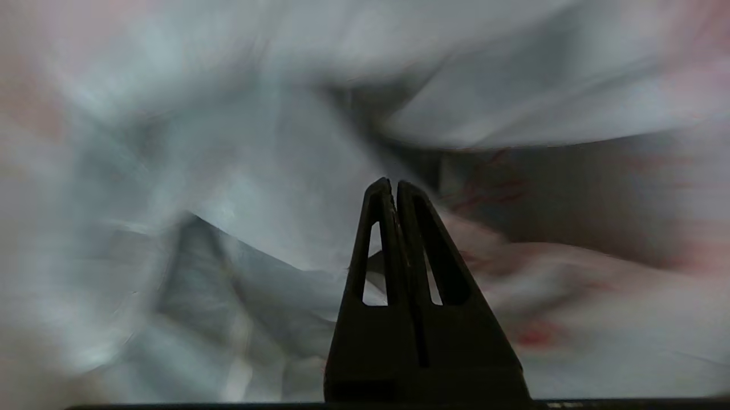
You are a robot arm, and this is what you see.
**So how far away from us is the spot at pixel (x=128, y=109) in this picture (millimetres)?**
190

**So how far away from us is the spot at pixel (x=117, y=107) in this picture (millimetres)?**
189

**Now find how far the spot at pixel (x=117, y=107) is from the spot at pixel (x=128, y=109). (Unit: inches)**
0.2

